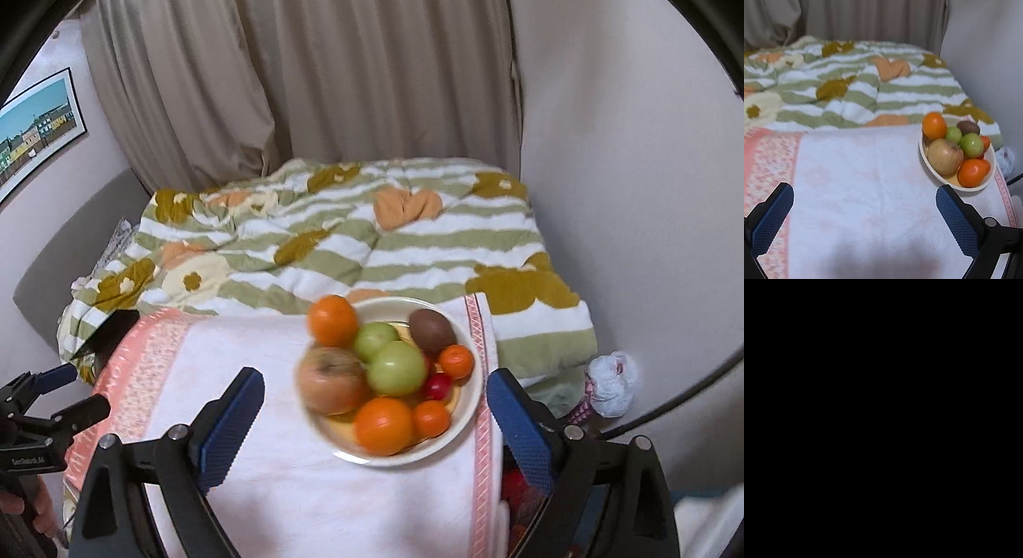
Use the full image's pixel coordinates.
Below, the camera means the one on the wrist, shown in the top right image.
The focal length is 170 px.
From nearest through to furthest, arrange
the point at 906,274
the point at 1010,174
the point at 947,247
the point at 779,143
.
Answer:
the point at 906,274
the point at 947,247
the point at 779,143
the point at 1010,174

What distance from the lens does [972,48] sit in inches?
34.96

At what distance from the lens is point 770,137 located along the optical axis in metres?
0.34

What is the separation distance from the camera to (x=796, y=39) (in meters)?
1.04

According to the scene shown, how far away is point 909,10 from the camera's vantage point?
1.08 m

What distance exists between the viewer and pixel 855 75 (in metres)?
0.81

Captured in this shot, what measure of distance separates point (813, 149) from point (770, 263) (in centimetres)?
25.0

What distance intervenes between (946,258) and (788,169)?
34.9 centimetres

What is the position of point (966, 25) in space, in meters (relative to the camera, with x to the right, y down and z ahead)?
(0.572, -0.739, 0.868)

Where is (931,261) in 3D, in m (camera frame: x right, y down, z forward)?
(0.089, 0.209, 0.237)

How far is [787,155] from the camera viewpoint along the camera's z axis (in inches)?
12.75

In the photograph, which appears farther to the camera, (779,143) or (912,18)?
(912,18)

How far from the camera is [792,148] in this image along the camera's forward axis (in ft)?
1.10

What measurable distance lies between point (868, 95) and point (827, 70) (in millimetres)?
314

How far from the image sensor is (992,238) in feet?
0.19

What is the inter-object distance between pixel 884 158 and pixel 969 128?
0.696 ft

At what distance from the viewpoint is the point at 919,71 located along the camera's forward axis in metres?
0.93

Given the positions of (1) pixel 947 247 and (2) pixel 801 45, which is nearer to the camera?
(1) pixel 947 247

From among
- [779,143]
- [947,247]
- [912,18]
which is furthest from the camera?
[912,18]

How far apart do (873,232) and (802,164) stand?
191 millimetres

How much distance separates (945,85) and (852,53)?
0.59 metres

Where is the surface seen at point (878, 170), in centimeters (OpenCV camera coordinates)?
(-0.9, 6.0, 33.6)
